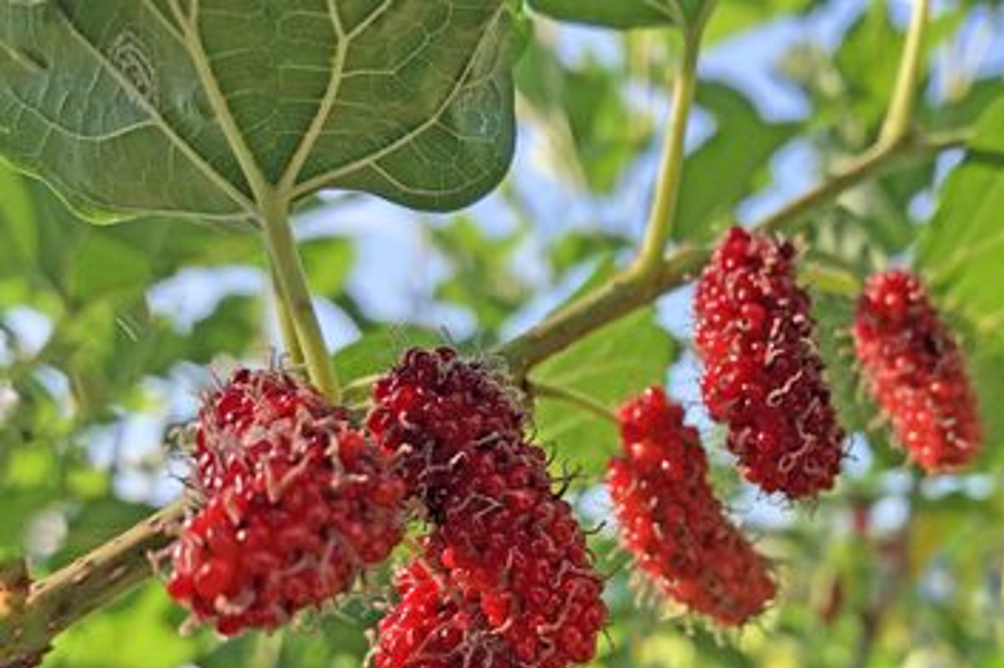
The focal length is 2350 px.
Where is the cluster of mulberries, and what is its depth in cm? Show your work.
Position in the image: (516, 513)
Edges: (191, 609), (959, 370)
Size in pixels = √((959 − 191)² + (609 − 370)²) = 804 px
Real size ≈ 6.2 cm
Depth = focal length × real size ÷ size in pixels = 2350 × 6.2 ÷ 804 = 18.1 cm
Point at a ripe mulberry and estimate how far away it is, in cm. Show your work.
Position in the image: (490, 504)
Edges: (408, 353), (578, 660)
Size in pixels = √((578 − 408)² + (660 − 353)²) = 351 px
Real size ≈ 2.7 cm
Depth = focal length × real size ÷ size in pixels = 2350 × 2.7 ÷ 351 = 18.1 cm
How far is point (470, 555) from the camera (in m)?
0.179
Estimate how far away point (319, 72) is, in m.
0.188
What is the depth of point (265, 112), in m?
0.191
